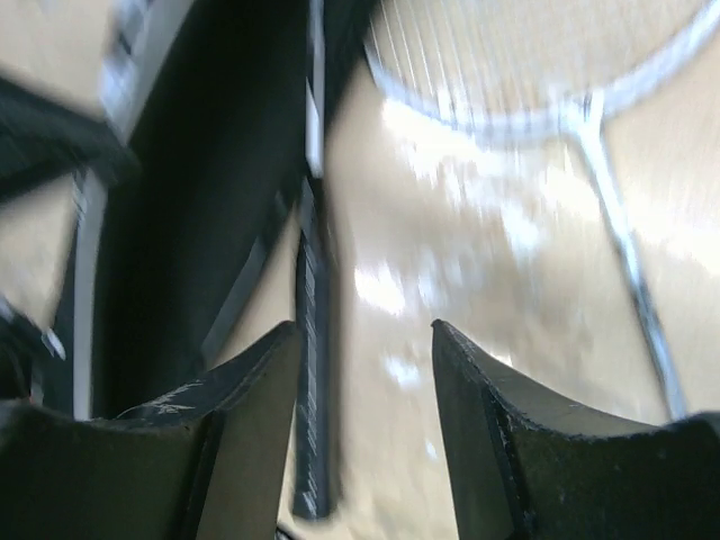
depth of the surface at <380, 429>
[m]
About 0.262 m from the camera.
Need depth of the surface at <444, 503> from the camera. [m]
0.250 m, roughly.
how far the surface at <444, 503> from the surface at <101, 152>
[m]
Close to 0.249 m.
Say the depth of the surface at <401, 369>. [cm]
Roughly 25.3 cm.
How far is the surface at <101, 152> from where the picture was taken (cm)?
Close to 18.9 cm.
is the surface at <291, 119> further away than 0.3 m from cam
no
